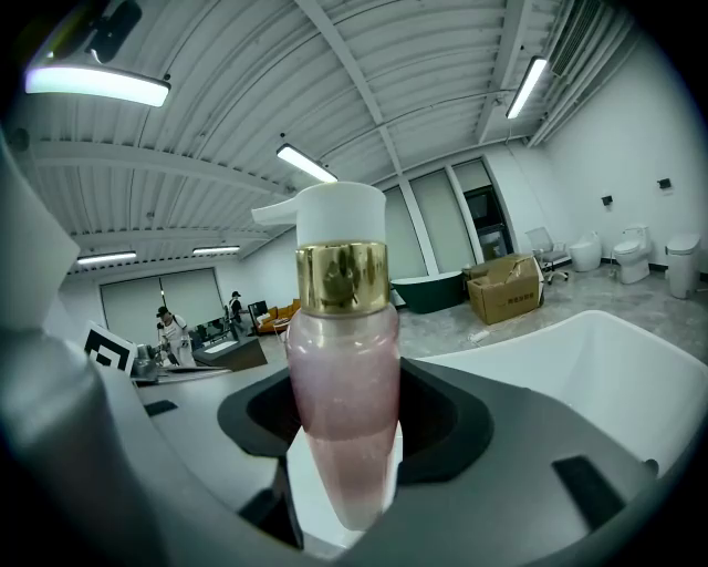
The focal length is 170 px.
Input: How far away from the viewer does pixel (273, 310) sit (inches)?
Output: 183.8
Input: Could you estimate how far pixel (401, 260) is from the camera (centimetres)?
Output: 342.8
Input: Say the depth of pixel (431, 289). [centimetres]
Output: 252.1
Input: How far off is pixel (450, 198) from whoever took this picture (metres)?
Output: 2.875
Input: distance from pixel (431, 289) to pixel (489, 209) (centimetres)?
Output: 211.7
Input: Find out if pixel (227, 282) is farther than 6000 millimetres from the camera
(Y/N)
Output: N
